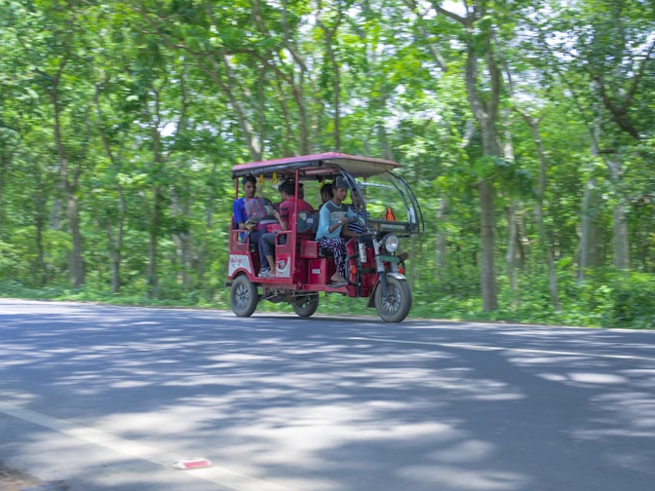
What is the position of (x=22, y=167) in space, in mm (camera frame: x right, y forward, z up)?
(-13730, 41813, 3539)

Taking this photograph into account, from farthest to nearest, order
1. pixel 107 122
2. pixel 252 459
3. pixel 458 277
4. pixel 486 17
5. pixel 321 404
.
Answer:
pixel 107 122 → pixel 458 277 → pixel 486 17 → pixel 321 404 → pixel 252 459

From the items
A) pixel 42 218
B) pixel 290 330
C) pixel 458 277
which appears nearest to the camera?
pixel 290 330

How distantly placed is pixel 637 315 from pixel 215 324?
757 cm

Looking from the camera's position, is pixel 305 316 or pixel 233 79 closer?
pixel 305 316

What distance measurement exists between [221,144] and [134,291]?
19.9ft

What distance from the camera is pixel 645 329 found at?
1460 cm

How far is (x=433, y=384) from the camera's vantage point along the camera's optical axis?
7.55m

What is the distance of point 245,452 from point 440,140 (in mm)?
21435

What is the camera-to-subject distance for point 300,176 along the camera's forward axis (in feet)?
54.1

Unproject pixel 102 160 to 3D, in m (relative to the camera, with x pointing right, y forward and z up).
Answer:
(-8.79, 36.23, 3.34)

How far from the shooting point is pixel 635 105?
20058 millimetres

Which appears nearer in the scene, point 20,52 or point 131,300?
point 131,300

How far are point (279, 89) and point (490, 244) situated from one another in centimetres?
913

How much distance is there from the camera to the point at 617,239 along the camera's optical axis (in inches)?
1027

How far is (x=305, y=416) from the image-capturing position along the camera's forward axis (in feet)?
20.8

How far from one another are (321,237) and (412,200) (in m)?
1.72

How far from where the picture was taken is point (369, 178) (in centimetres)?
1662

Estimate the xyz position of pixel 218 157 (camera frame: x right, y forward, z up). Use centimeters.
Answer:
(-330, 2808, 268)

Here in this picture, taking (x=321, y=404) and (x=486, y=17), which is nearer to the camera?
(x=321, y=404)

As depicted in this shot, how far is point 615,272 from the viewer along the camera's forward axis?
2102 cm

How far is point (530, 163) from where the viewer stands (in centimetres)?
3050

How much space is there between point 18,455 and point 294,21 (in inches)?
724
